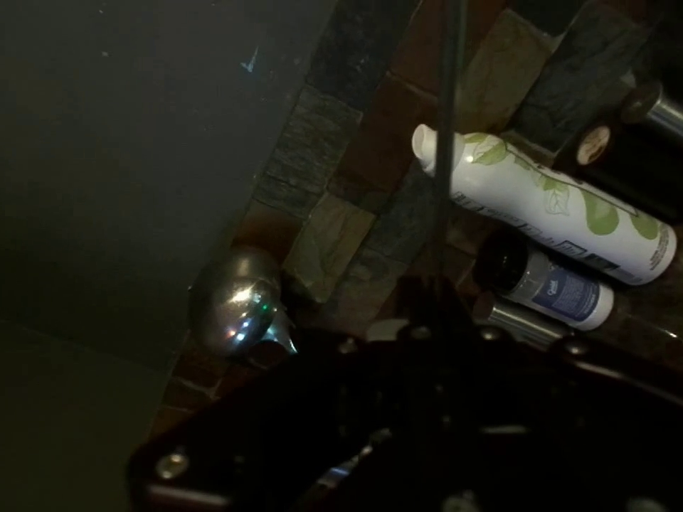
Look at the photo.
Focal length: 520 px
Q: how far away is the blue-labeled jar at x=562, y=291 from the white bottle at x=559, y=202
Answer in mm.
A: The distance is about 82mm.
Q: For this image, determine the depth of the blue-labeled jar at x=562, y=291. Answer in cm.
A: Depth: 40.5cm.
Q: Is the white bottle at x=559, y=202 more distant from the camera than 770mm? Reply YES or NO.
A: NO
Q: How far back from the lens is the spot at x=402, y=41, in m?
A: Close to 0.351m.
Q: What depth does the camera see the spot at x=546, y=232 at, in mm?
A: It's about 371mm away.
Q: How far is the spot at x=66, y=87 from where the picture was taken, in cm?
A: The spot at x=66, y=87 sits about 38.2cm away.
